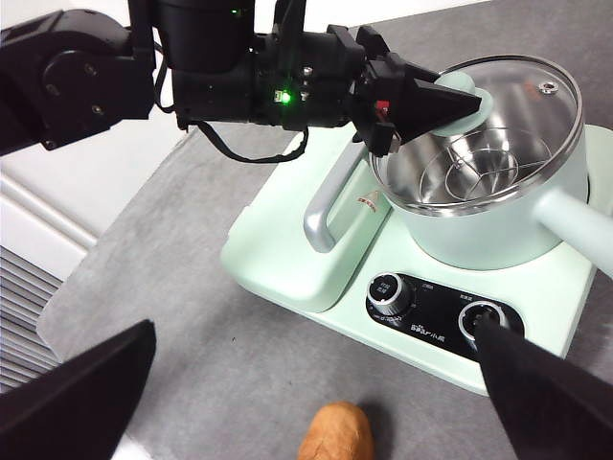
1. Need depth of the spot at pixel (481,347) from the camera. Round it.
approximately 12 centimetres
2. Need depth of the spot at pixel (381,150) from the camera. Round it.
approximately 29 centimetres
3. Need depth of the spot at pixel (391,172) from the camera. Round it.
approximately 36 centimetres
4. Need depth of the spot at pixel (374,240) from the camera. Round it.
approximately 43 centimetres
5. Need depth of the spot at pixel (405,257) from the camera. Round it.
approximately 40 centimetres
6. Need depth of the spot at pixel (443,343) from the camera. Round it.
approximately 34 centimetres
